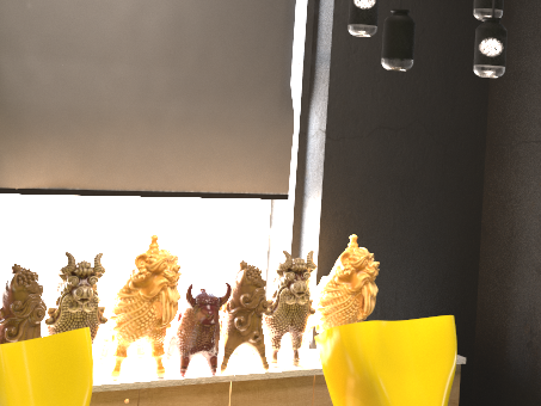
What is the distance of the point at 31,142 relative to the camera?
5205 millimetres

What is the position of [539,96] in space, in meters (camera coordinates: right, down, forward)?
(1.51, -0.59, 5.82)

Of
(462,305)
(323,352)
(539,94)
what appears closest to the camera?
(323,352)

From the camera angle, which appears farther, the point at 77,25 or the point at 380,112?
the point at 380,112

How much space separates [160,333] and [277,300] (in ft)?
2.08

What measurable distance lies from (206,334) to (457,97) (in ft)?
7.06

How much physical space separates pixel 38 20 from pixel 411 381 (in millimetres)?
2460

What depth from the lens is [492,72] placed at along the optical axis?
33458 millimetres

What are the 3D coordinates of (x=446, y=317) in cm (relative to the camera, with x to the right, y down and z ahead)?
(81, 52, 491)

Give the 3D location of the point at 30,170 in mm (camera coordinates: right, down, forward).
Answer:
(-1162, -167, 5237)

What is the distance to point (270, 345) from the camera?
17.5 ft

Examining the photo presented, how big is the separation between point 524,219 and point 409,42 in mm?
2321

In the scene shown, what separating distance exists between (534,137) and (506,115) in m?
0.27

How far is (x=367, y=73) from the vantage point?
5.81 m

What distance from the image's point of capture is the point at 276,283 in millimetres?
5302

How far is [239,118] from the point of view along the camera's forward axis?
5.72 metres

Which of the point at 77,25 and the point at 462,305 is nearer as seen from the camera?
the point at 77,25

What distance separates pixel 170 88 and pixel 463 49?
1.78m

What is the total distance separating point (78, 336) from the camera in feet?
13.8

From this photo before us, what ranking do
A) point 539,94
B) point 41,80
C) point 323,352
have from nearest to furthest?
point 323,352
point 41,80
point 539,94

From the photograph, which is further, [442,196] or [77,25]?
[442,196]

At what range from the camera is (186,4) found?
18.1 ft

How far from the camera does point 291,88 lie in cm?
598
